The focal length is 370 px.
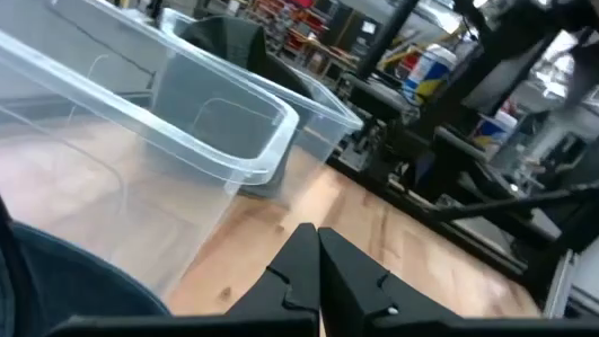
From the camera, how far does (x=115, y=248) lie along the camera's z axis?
223 mm

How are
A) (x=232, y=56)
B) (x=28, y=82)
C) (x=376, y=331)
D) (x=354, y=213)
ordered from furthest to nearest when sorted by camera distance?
(x=354, y=213) > (x=232, y=56) > (x=28, y=82) > (x=376, y=331)

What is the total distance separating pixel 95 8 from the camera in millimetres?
333

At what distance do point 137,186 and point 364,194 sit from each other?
583mm

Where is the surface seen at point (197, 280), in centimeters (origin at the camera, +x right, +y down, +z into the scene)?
(-8.9, 9.8, 31.3)

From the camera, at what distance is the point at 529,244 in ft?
3.30

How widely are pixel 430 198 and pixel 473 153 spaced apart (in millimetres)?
181

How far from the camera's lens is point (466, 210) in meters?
0.77

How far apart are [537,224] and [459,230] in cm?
37.9

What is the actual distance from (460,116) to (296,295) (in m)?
1.27

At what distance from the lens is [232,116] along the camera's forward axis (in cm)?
37.8

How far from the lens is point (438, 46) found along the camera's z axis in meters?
1.37

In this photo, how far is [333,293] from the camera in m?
0.08

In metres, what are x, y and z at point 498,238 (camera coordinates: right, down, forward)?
(0.477, 0.169, 0.885)

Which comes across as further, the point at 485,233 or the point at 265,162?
the point at 485,233

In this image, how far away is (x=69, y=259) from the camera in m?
0.20

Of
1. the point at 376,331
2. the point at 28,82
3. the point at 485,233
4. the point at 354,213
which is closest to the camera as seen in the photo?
the point at 376,331

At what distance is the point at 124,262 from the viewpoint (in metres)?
0.23

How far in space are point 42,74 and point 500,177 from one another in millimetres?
1300

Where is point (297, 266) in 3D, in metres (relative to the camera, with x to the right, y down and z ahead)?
(-0.001, 0.021, 0.076)

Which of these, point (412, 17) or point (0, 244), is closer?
point (0, 244)

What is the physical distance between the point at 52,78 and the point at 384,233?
1.773ft
